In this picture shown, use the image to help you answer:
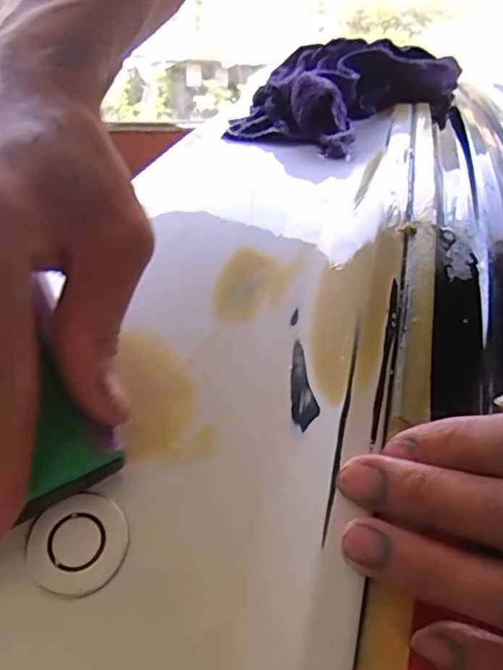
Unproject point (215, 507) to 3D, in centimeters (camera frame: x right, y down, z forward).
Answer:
(-1.2, 5.6, 19.0)

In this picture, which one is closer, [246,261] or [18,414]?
[18,414]

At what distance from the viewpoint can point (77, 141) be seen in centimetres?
18.4

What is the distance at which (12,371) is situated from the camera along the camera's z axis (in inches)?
6.31

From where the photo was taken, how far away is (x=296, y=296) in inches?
9.98

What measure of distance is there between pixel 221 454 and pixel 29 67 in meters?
0.15

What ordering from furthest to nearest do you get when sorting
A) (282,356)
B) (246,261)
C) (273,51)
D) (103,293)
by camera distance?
(273,51), (246,261), (282,356), (103,293)

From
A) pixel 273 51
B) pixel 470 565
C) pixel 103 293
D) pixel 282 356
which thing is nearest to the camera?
pixel 470 565

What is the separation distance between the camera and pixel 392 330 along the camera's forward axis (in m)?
0.23

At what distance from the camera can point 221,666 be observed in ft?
0.53

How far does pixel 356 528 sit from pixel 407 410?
5.0 centimetres

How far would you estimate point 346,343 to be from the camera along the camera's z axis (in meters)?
0.22

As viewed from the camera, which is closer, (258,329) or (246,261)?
(258,329)

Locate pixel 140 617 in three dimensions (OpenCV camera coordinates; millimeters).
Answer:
(-33, 84, 172)

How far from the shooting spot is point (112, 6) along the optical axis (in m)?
0.23

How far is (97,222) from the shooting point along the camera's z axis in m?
0.18

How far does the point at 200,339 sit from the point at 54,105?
0.332ft

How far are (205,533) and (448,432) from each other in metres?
0.08

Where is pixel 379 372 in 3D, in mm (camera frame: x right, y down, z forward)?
(47, 14, 212)

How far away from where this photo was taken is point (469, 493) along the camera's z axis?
160 millimetres

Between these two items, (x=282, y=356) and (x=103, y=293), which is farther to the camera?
(x=282, y=356)

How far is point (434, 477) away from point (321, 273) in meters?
0.12

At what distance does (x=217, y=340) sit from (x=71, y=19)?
0.438 feet
